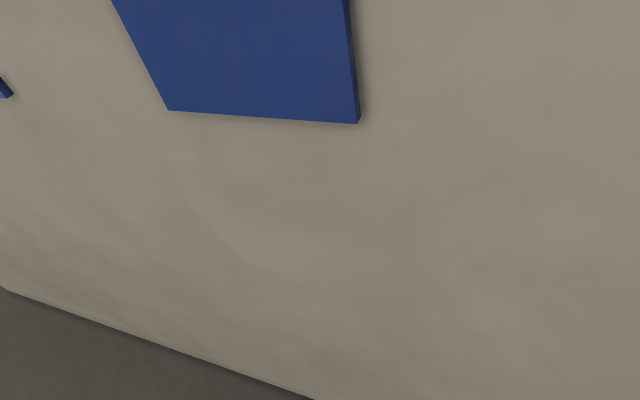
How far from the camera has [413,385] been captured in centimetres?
127.3

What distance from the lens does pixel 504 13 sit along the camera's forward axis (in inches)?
16.07

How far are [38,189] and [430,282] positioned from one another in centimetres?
119.2

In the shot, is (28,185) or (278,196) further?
(28,185)

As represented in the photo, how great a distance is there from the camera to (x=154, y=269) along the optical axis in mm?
1352

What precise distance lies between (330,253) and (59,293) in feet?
6.67

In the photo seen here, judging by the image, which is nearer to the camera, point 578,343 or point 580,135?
point 580,135

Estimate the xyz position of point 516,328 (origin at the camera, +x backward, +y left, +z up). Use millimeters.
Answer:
(-823, -418, -273)

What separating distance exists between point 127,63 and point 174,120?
4.74 inches

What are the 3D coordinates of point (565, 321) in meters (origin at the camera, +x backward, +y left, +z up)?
(-0.746, -0.474, -0.234)

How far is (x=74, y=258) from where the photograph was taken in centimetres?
159.6

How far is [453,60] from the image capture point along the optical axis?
1.518 feet

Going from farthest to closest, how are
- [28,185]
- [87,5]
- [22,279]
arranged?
[22,279] → [28,185] → [87,5]

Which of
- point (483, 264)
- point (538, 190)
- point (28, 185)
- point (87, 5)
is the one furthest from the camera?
point (28, 185)

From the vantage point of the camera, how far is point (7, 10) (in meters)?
0.67

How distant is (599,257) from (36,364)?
9.224 ft

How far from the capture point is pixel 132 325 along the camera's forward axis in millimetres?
2114

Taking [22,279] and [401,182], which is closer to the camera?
[401,182]

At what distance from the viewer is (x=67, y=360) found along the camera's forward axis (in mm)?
2247

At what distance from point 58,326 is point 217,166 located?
2.34m

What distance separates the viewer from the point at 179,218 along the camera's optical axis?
39.66 inches

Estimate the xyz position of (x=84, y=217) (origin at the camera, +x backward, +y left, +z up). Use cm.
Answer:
(-123.5, 75.2, -5.6)

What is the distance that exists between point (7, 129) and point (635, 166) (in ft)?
4.27
